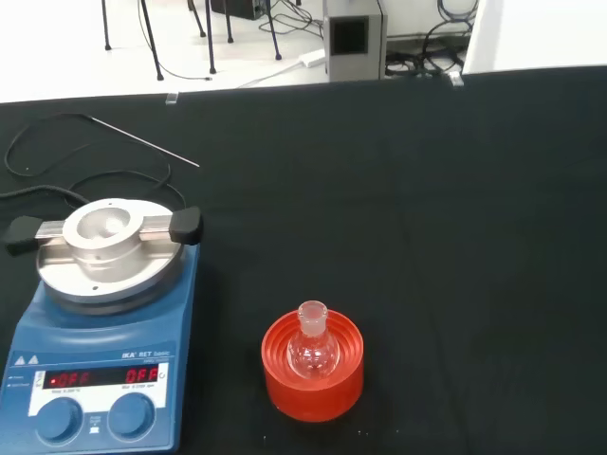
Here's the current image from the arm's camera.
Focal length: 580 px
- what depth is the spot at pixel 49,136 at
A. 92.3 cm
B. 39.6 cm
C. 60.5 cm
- A.
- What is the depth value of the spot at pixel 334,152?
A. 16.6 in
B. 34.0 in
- B.
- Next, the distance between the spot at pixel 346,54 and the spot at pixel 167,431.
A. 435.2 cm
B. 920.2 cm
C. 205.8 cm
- C.
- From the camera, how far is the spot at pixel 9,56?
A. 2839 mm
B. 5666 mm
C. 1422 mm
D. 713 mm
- A.
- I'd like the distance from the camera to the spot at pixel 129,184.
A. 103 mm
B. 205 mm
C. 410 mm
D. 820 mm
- D.
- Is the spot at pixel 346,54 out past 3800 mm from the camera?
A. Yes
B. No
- B.
